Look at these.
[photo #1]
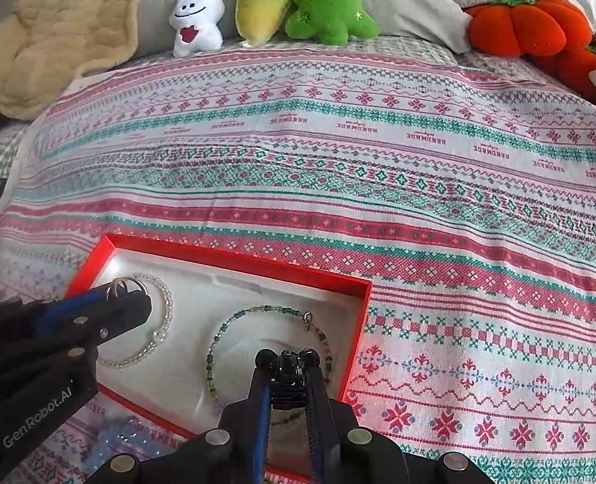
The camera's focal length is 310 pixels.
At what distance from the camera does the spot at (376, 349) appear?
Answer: Roughly 174 mm from the viewpoint.
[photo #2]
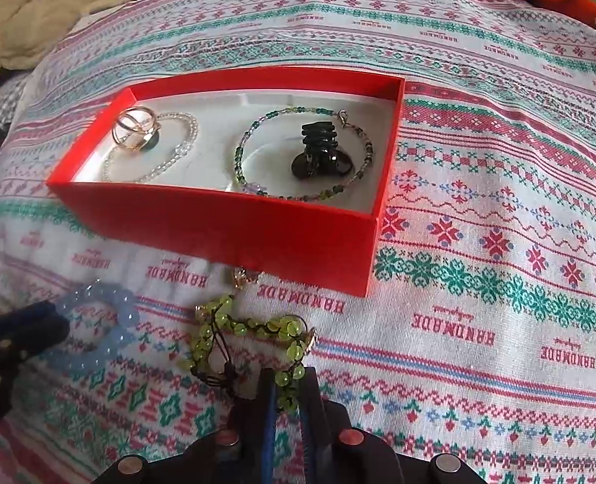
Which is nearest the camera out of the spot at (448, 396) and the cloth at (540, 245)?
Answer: It's the spot at (448, 396).
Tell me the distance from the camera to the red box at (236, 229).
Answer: The camera is 119 mm from the red box at (236, 229).
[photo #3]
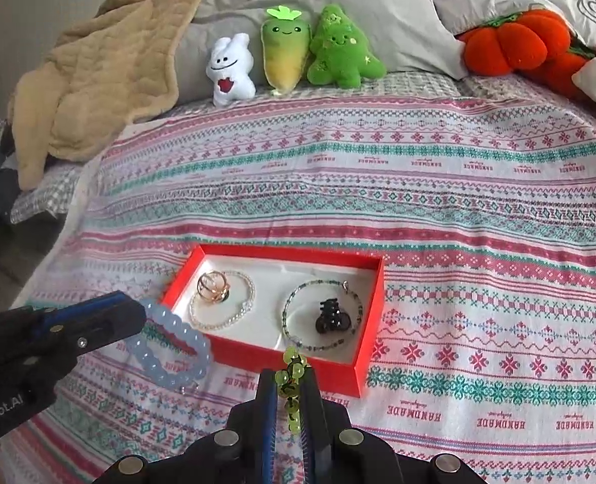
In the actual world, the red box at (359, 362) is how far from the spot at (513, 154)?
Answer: They're about 366 mm apart.
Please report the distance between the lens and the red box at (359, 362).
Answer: The camera is 183 mm from the red box at (359, 362).
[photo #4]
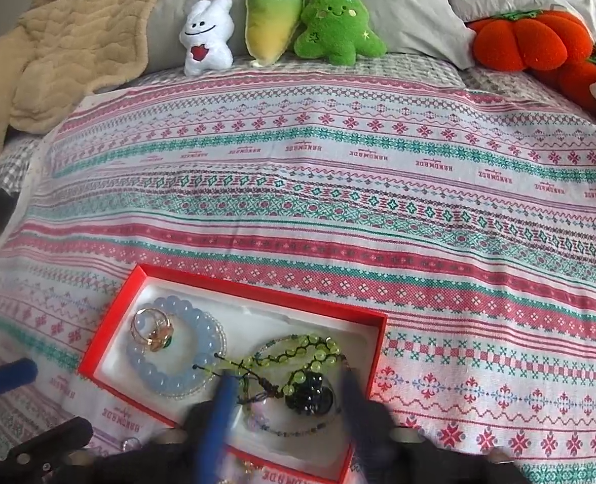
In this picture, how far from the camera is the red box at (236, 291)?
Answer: Close to 192 mm.
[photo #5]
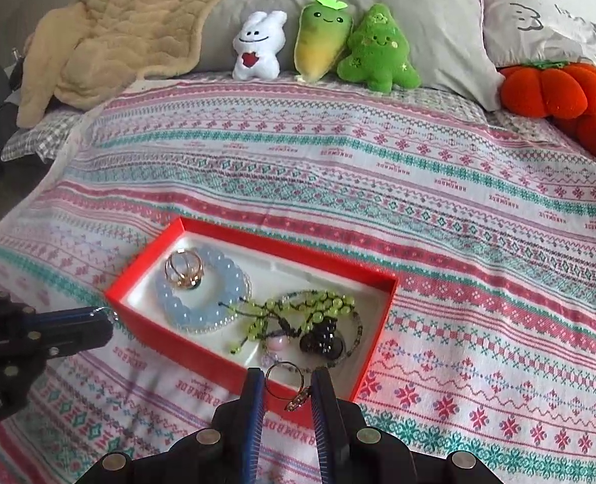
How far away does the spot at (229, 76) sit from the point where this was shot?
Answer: About 679 mm.
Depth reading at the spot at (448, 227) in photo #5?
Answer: Close to 299 mm.
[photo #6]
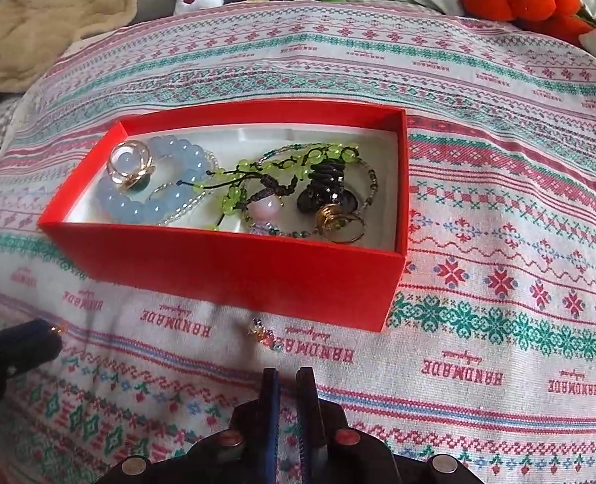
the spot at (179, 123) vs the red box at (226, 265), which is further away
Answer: The spot at (179, 123) is further.
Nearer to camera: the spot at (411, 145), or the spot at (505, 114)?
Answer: The spot at (411, 145) is closest.
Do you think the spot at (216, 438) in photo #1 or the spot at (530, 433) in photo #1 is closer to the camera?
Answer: the spot at (216, 438) in photo #1
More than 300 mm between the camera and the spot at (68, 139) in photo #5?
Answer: Yes
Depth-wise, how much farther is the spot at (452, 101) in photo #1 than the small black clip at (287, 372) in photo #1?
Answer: Around 187 mm deeper.
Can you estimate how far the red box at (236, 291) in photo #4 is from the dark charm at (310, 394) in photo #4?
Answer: ~81 mm
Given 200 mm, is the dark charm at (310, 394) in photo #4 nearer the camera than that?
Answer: Yes
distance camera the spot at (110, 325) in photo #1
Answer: It's roughly 124 mm from the lens.
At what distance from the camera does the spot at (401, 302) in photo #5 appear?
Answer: About 239 mm.
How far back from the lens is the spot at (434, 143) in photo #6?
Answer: Around 202 mm.
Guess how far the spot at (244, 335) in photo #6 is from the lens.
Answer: 137 mm, roughly.
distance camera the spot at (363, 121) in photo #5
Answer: Close to 408 mm.
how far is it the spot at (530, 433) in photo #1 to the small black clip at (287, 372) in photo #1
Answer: Around 159 mm.
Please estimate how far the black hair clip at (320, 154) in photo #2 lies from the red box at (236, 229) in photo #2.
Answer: Roughly 45 mm in a straight line.
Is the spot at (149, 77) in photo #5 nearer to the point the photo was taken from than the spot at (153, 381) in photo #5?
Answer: No
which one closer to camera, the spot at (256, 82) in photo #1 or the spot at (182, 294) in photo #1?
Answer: Pretty sure it's the spot at (182, 294) in photo #1.
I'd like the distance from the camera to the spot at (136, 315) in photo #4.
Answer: Its depth is about 197 mm.
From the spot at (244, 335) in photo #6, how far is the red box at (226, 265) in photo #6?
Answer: Roughly 39 mm in a straight line.
